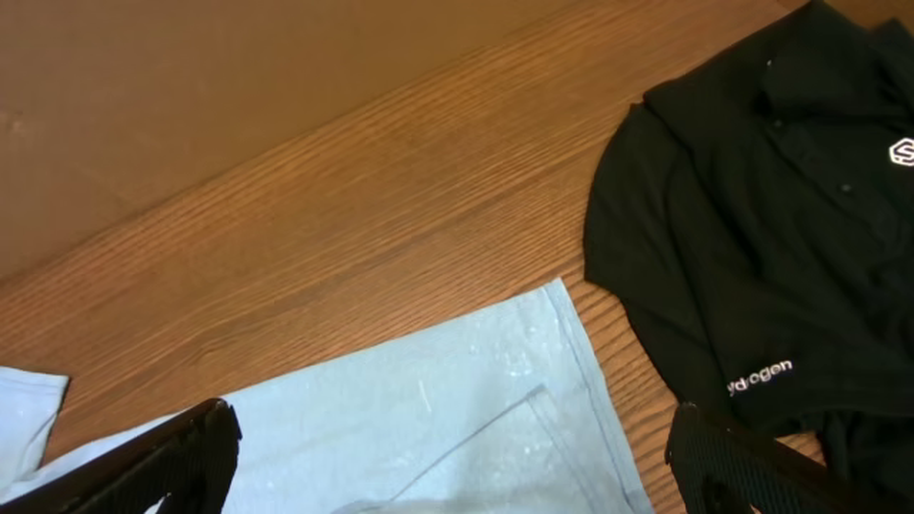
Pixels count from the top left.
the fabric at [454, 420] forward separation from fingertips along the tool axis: 184 mm.
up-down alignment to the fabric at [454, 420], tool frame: 177 mm down.
